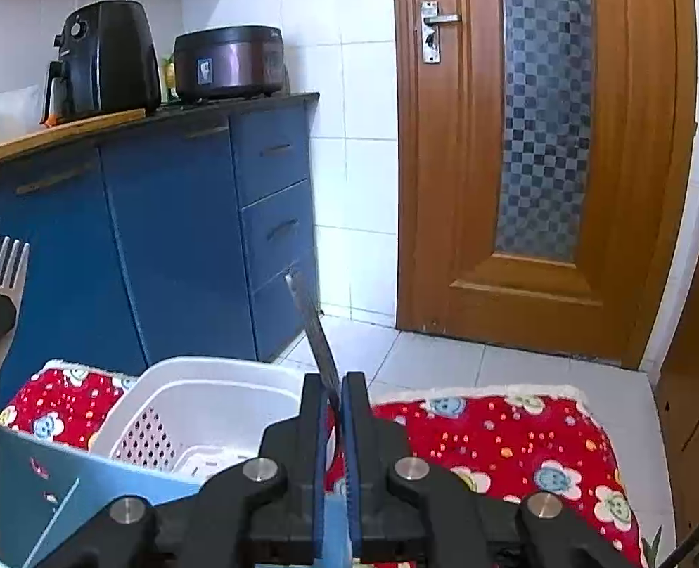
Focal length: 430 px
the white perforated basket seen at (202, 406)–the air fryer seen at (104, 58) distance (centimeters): 82.8
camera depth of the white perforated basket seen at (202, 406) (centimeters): 30.0
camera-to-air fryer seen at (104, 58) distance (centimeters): 72.6
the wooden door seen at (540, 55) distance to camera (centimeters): 94.9
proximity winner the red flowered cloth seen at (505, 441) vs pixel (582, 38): red flowered cloth seen at (505, 441)
